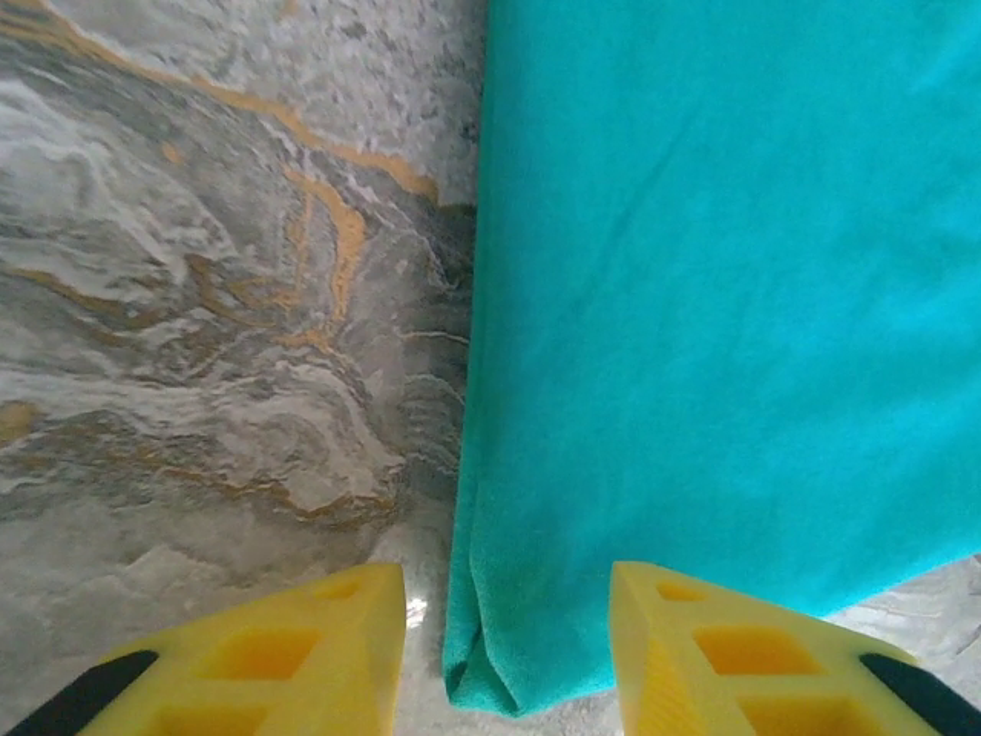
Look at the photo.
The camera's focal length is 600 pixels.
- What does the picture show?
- A teal piece of fabric lies on a grey, marble-patterned surface with tan veins, with two yellow gripper fingers reaching in from the bottom.
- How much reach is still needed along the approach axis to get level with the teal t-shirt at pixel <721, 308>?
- 3.6cm.
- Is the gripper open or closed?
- Open
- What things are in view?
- Cloth, stone-patterned surface, two gripper fingers
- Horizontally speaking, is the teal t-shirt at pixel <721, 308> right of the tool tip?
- Yes.
